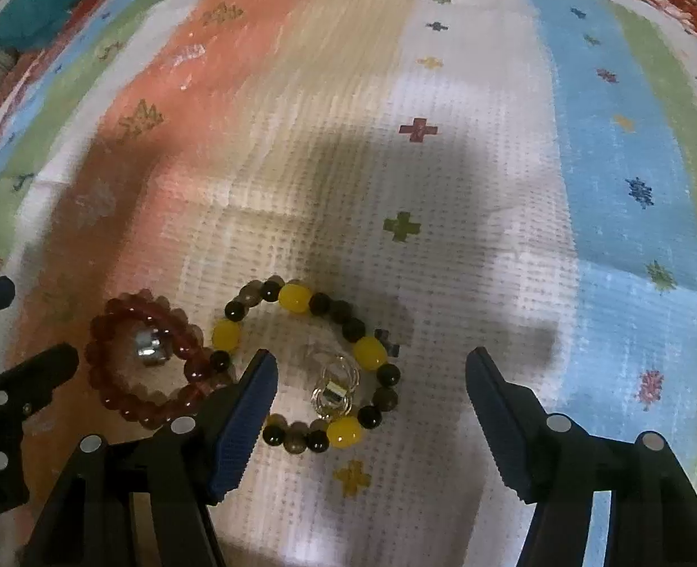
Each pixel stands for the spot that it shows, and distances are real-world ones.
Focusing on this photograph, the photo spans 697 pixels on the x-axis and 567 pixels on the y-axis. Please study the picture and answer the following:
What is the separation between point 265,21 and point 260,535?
332mm

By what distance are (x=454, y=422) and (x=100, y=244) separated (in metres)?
0.208

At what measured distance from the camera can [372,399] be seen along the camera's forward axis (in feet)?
0.439

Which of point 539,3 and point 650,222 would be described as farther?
point 539,3

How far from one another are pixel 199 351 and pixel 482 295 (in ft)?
0.420

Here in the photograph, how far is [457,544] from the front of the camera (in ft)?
0.359

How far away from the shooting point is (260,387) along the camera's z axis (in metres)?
0.102

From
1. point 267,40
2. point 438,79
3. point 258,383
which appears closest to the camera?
point 258,383

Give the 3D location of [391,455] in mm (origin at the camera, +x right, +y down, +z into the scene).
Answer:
(16, 69, 126)

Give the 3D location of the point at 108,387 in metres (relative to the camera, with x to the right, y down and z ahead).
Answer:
(-0.123, 0.053, 0.139)

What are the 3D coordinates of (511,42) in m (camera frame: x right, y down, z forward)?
(0.117, -0.179, 0.189)

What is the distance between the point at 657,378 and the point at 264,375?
182 mm

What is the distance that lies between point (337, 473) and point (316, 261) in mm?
91

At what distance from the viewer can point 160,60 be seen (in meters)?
0.212

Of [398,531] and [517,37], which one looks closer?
[398,531]

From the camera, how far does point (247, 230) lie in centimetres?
16.0

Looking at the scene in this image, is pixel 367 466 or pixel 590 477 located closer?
pixel 590 477

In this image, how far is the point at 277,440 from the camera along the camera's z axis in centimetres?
13.0

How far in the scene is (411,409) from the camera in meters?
0.131

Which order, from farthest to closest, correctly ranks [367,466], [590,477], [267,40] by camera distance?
[267,40], [367,466], [590,477]

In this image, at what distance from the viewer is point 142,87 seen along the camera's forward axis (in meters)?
0.203

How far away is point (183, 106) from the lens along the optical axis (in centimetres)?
19.1

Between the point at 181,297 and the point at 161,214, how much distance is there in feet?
0.166
